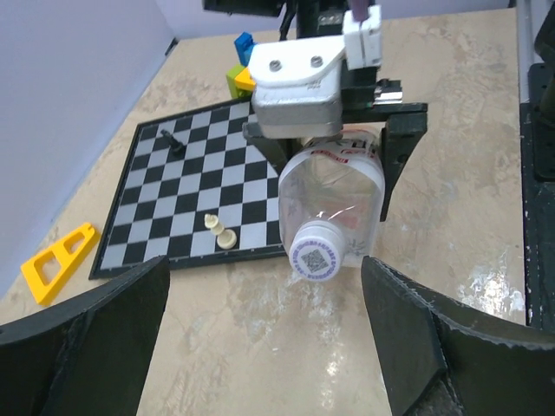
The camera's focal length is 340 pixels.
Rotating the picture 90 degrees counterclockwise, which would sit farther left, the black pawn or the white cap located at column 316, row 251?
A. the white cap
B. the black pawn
B.
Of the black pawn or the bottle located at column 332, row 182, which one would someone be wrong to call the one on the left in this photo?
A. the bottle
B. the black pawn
A.
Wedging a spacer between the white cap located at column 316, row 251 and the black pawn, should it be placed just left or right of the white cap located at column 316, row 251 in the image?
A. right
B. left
B.
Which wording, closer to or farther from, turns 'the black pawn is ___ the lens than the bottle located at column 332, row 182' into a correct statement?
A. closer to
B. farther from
B.
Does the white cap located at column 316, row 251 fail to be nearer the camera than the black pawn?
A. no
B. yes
A.
